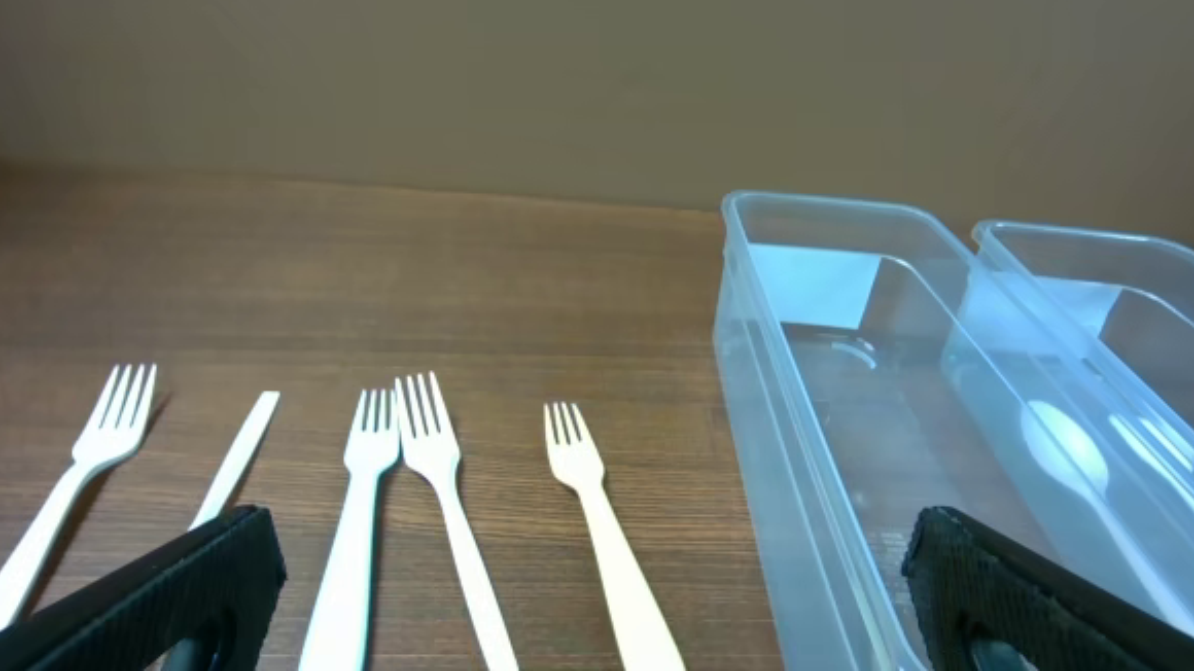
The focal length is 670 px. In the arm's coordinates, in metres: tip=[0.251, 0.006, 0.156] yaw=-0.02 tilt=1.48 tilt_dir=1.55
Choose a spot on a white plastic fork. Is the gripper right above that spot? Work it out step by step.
White plastic fork: pixel (108, 445)
Where the gripper would land: below the image
Error right in the image ≈ -0.225 m
Error up in the image ≈ 0.173 m
Image right, in the arm's axes = (cos(yaw), sin(yaw)) = (cos(-0.02), sin(-0.02)) = (1.000, -0.020)
Image up, in the arm's axes = (-sin(yaw), cos(yaw)) = (0.020, 1.000)
Move = error right × image right + error up × image up = -0.225 × (1.000, -0.020) + 0.173 × (0.020, 1.000) = (-0.222, 0.177) m
New position = tip + move = (0.251, 0.006) + (-0.222, 0.177) = (0.029, 0.183) m
Distance to move = √((-0.222)² + 0.177²) = 0.284 m
Lined up (within 0.02 m)? 0.284 ≥ 0.02, so no
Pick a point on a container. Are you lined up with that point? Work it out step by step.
Container: pixel (912, 400)
Where the gripper would land: below the image
Error right in the image ≈ 0.206 m
Error up in the image ≈ 0.255 m
Image right, in the arm's axes = (cos(yaw), sin(yaw)) = (cos(-0.02), sin(-0.02)) = (1.000, -0.020)
Image up, in the arm's axes = (-sin(yaw), cos(yaw)) = (0.020, 1.000)
Move = error right × image right + error up × image up = 0.206 × (1.000, -0.020) + 0.255 × (0.020, 1.000) = (0.211, 0.251) m
New position = tip + move = (0.251, 0.006) + (0.211, 0.251) = (0.462, 0.257) m
Distance to move = √(0.211² + 0.251²) = 0.328 m
Lined up (within 0.02 m)? 0.328 ≥ 0.02, so no
